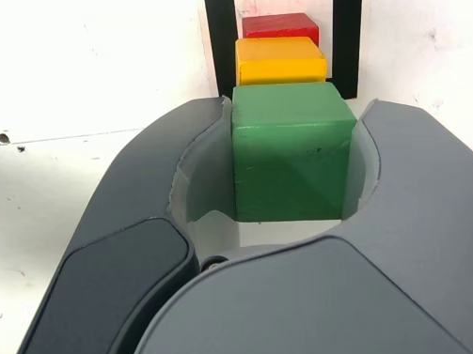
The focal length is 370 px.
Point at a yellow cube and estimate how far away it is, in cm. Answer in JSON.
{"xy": [265, 59], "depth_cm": 15.9}
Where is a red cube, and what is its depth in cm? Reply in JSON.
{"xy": [284, 25], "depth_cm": 20.3}
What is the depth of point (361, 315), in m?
0.05
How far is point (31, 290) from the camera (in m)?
0.36
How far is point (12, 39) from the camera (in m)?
0.23
